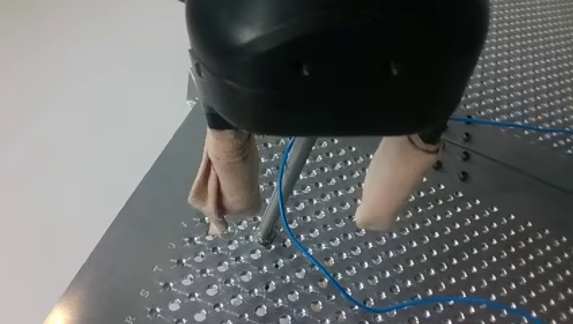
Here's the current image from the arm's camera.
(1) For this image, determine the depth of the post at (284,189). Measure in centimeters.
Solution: 28.0cm.
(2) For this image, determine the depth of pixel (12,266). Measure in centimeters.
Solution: 28.8cm.
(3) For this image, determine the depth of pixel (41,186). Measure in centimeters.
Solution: 32.5cm.
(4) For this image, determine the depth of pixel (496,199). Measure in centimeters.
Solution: 43.7cm.
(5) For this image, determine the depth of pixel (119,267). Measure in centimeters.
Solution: 30.5cm.
